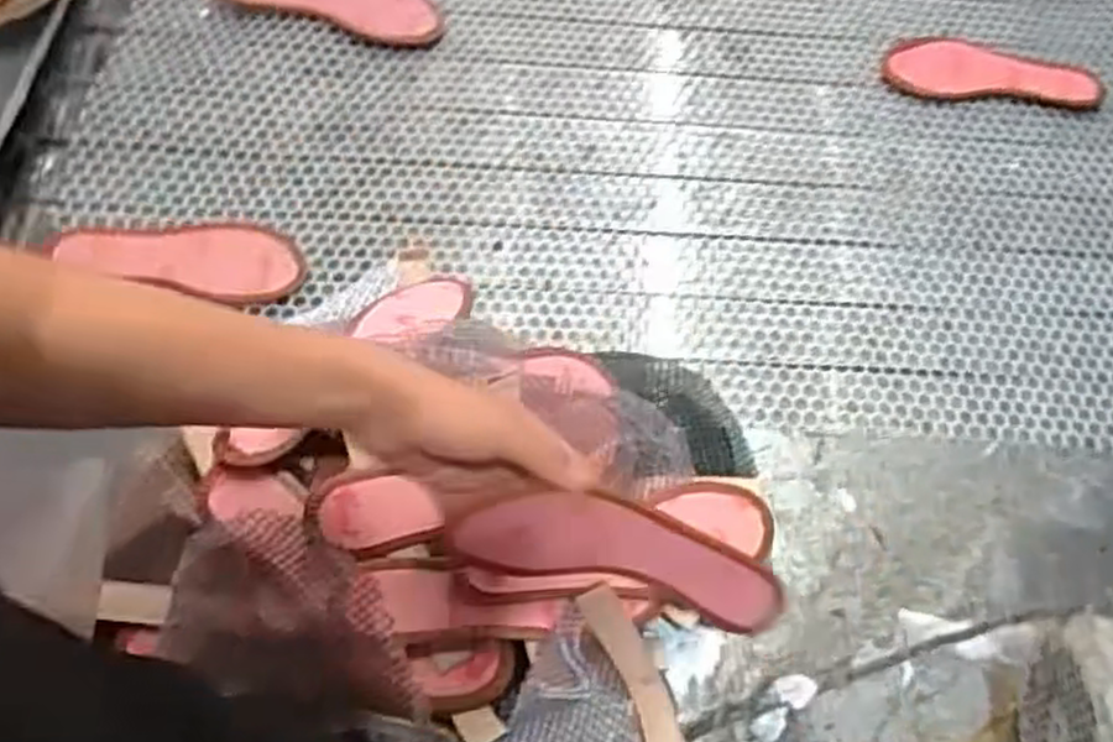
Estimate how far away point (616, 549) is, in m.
0.574
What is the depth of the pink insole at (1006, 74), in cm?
98.3
